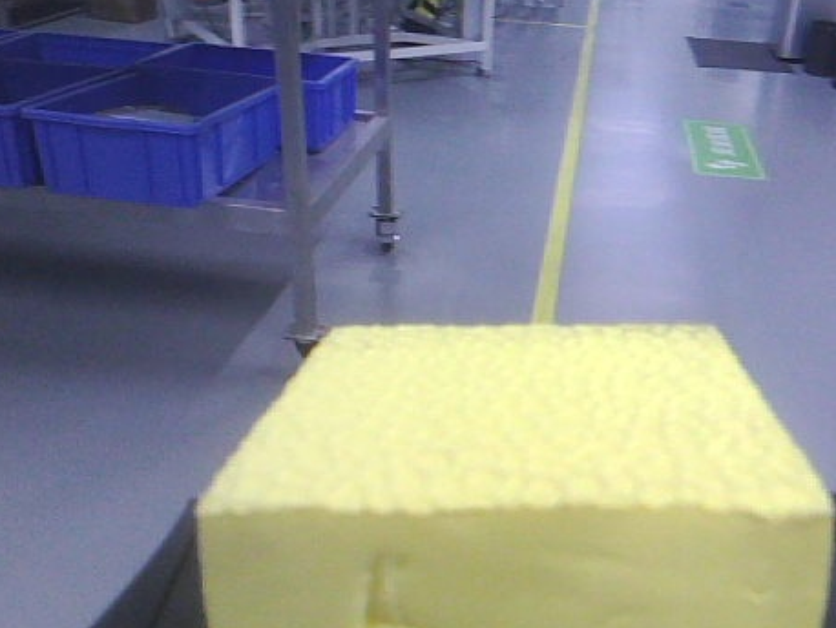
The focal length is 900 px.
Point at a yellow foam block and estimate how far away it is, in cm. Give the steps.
Location: (515, 544)
Edge pixels: (199, 553), (833, 553)
Apparent size = 833 - 199 = 634 px
Physical size ≈ 5.4 cm
Depth = focal length * physical size / apparent size = 900 * 5.4 / 634 = 7.7 cm
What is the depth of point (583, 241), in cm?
268.2
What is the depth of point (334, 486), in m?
0.077
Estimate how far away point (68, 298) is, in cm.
224.5
